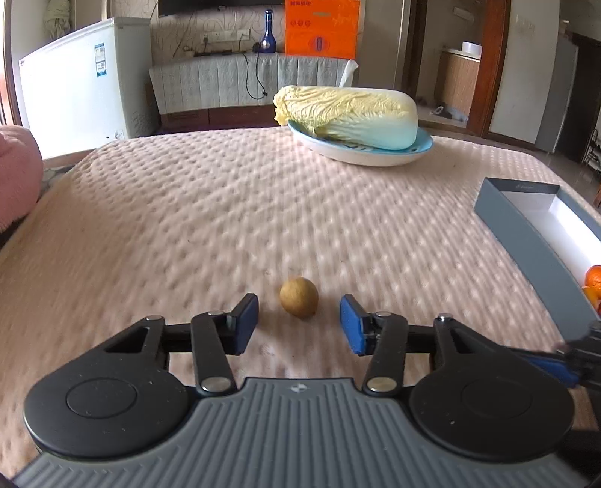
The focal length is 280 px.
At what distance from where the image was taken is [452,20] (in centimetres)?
231.8

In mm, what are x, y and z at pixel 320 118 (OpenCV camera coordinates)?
(26, -152, 342)

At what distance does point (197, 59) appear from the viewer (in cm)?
138.7

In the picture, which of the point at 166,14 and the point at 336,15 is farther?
the point at 166,14

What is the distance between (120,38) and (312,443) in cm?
177.5

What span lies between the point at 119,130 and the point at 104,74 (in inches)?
14.42

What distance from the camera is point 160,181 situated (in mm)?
291

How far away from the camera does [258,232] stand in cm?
23.0

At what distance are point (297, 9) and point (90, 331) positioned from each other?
166.9 cm

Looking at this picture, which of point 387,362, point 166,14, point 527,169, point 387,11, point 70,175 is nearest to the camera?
point 387,362

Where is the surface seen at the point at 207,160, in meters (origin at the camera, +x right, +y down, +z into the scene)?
(-0.116, -0.094, 0.332)

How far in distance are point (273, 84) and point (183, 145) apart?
4.347ft

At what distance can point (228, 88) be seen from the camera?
1.458 meters

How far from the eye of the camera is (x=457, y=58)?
93.92 inches

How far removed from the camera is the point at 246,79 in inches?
56.13

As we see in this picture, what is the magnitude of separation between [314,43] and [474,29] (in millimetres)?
2887

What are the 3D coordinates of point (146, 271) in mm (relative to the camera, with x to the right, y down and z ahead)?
(-116, 27, 189)

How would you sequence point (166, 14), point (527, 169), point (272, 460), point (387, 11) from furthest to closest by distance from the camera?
point (387, 11), point (166, 14), point (527, 169), point (272, 460)

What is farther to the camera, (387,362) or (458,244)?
(458,244)

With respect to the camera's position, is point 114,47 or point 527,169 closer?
point 527,169

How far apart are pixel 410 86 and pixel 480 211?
3449 mm

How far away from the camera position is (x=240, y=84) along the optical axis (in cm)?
144.5

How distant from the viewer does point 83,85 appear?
1.068m
